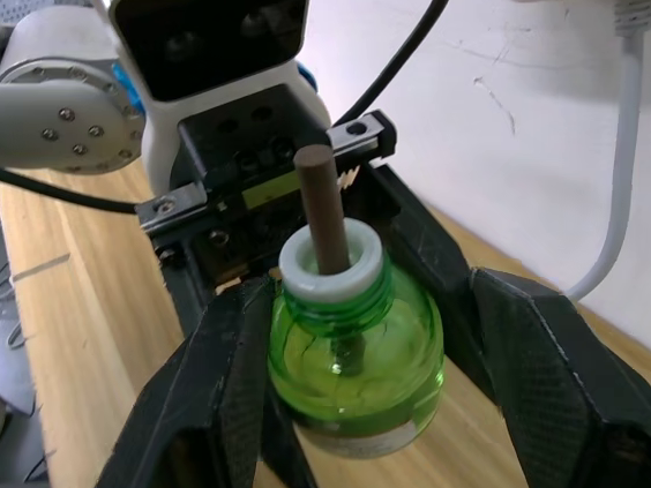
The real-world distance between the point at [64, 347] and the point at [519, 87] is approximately 31.5 cm.
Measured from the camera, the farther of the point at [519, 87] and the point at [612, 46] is the point at [519, 87].
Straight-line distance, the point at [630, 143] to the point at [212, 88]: 17.9 cm.
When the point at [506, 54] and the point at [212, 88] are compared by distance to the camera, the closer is the point at [212, 88].
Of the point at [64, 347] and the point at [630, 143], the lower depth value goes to the point at [630, 143].
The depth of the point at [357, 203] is 14.3 cm.
